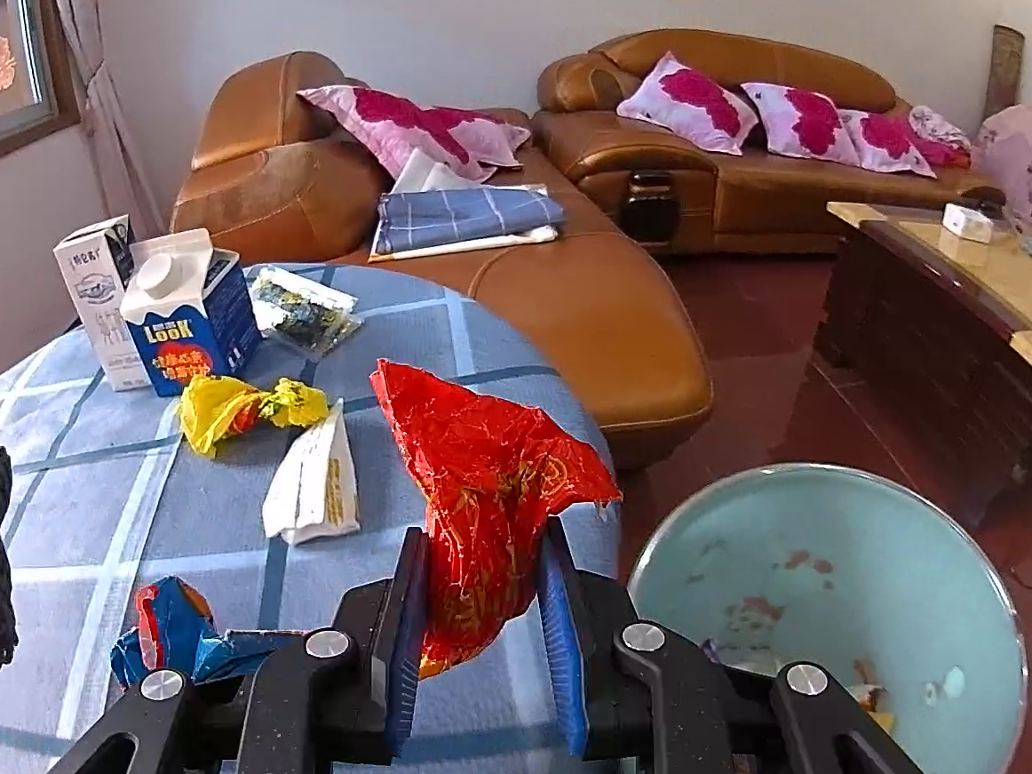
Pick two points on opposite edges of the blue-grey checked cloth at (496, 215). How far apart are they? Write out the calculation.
Actual span ≈ 37.8 cm
Endpoints: (378, 224), (563, 211)
Apparent span = sqrt((563 - 378)^2 + (224 - 211)^2) = 185 px
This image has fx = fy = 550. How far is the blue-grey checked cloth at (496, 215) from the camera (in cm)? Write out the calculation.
Distance from the camera = focal length * actual span / apparent span = 550 * 37.8 / 185 = 112.4 cm
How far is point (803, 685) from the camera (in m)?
0.06
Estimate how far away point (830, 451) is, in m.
1.08
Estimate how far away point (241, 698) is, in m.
0.07
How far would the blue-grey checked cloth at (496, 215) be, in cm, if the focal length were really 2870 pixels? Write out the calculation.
Distance from the camera = focal length * actual span / apparent span = 2870 * 37.8 / 185 = 586.4 cm
